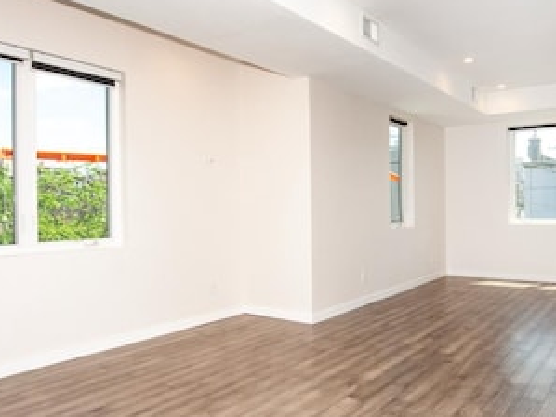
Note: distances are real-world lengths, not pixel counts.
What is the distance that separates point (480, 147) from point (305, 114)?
4.38m

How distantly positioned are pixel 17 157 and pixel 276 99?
2.67m

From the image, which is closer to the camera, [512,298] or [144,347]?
[144,347]

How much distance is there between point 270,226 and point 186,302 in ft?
4.14

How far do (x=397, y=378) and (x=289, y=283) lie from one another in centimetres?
223

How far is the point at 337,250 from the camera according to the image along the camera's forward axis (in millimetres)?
5856

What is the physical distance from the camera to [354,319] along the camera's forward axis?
555 centimetres

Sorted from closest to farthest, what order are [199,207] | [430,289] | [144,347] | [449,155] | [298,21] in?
1. [298,21]
2. [144,347]
3. [199,207]
4. [430,289]
5. [449,155]

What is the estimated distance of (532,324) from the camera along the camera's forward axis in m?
5.00

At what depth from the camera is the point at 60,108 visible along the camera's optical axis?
4.55 meters

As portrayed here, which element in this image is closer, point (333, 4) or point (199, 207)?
point (333, 4)

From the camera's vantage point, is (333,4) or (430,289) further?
(430,289)

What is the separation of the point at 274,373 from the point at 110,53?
325 centimetres

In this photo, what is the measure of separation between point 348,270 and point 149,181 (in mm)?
2582

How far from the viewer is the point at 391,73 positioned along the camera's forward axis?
5.14 metres

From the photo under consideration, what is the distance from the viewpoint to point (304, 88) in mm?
5404

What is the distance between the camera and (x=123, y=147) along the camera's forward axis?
4.87 m

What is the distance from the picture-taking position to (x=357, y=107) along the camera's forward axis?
6.24 metres

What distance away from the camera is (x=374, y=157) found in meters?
6.57

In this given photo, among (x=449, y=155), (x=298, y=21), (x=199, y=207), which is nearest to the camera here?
(x=298, y=21)

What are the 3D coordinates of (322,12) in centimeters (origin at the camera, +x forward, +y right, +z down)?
(387, 37, -156)

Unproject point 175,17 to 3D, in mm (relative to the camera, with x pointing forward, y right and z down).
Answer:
(3638, -716, -1378)

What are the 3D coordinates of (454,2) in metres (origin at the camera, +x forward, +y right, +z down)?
(4.19, 1.58, -1.82)
